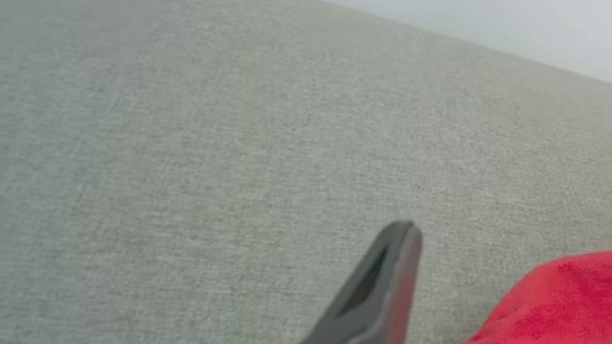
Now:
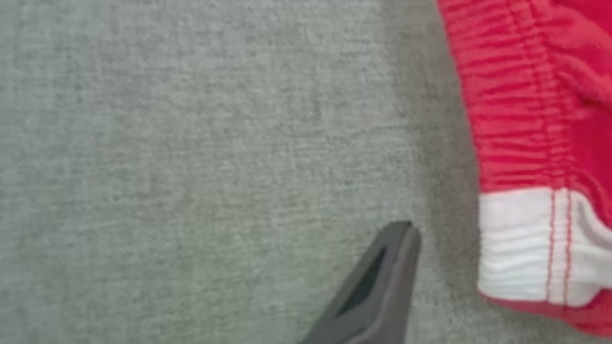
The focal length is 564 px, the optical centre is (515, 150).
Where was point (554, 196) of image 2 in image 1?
out of view
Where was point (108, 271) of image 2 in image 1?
out of view
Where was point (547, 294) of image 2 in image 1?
out of view
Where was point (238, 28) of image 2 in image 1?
out of view
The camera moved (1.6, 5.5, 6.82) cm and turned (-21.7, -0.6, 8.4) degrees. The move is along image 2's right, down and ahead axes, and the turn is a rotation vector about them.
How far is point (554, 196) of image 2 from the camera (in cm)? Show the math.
Same point in image 1: out of view, so can't triangulate
Depth ≈ 10.3 cm
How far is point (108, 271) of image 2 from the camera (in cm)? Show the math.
Same point in image 1: out of view, so can't triangulate
Depth ≈ 9.7 cm
